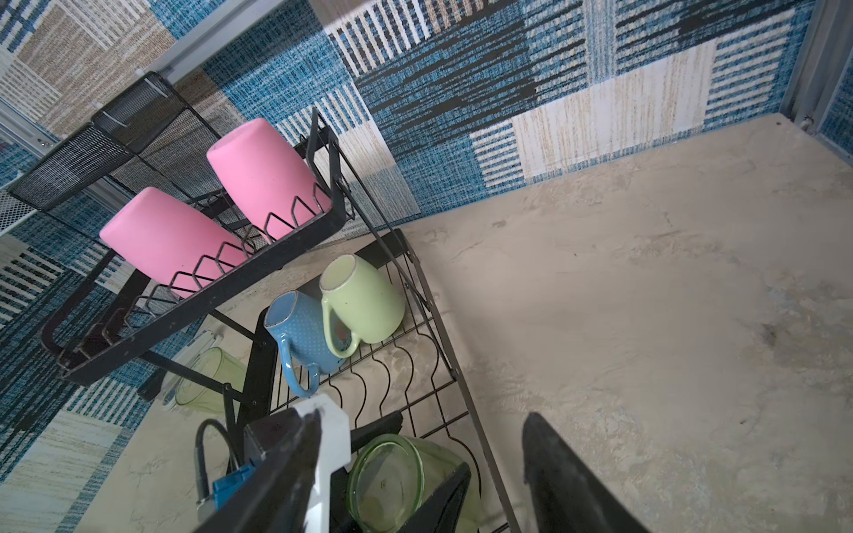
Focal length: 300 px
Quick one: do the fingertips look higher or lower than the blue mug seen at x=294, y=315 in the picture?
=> lower
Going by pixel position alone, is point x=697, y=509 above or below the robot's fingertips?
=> below
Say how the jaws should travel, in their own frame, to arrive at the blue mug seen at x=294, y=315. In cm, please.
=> left: 16.2 centimetres / down: 13.3 centimetres / forward: 24.5 centimetres
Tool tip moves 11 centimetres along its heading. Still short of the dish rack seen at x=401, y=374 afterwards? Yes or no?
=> yes
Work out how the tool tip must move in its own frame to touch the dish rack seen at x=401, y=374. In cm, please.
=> left: 2.9 centimetres / down: 20.7 centimetres / forward: 22.8 centimetres
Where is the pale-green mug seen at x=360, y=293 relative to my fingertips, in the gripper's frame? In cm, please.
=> left: 7.9 centimetres / down: 10.9 centimetres / forward: 25.5 centimetres
